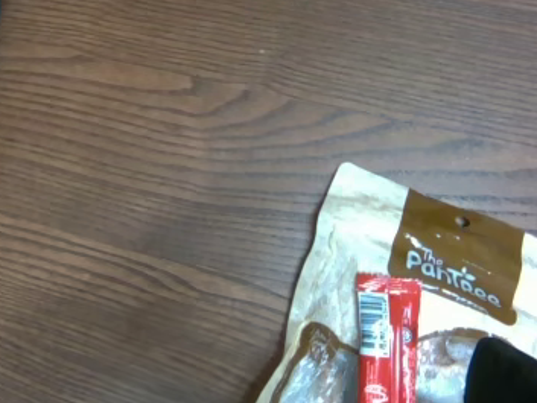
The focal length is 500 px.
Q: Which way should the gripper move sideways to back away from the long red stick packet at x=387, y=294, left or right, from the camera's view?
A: Left.
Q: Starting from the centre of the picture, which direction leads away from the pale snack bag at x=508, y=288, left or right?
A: Left.
